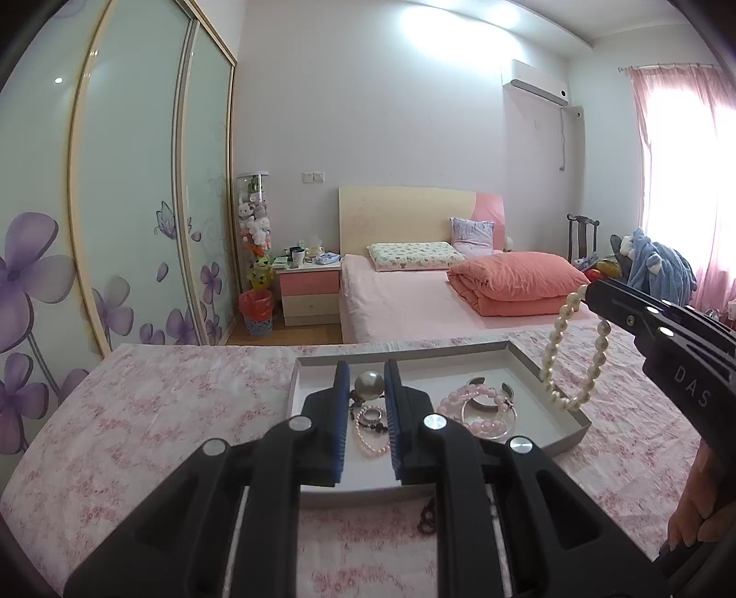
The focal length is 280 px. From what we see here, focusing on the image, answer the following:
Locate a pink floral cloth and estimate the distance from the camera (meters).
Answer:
(161, 414), 0.276 meters

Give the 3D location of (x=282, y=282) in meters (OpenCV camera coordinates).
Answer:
(-0.603, -0.126, 1.964)

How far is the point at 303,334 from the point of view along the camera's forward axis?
200.2cm

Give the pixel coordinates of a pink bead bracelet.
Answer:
(474, 410)

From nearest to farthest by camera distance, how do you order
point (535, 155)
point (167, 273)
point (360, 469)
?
point (360, 469), point (167, 273), point (535, 155)

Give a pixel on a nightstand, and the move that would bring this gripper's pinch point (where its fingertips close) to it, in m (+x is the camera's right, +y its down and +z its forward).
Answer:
[308,295], offset (-0.419, -0.072, 1.887)

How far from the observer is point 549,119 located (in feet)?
6.786

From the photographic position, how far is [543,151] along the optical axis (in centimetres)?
219.6

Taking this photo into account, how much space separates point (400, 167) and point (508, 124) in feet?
4.034

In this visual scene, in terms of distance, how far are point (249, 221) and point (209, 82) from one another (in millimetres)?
1120

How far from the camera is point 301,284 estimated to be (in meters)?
1.985

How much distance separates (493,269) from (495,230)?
4.102 ft

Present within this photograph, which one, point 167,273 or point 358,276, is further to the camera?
point 358,276

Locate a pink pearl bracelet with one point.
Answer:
(366, 444)

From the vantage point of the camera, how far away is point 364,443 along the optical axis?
0.264 m

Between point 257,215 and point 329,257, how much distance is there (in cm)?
63.6

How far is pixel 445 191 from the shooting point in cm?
218.0

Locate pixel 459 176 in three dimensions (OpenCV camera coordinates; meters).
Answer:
(0.810, -1.079, 2.208)

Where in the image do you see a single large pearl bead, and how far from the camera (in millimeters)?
(369,384), 122 millimeters

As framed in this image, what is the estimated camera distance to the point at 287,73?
1.697 metres

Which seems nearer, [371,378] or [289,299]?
[371,378]

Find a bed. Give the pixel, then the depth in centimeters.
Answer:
[414, 299], 145.0 centimeters

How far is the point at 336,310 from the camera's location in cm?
208.3
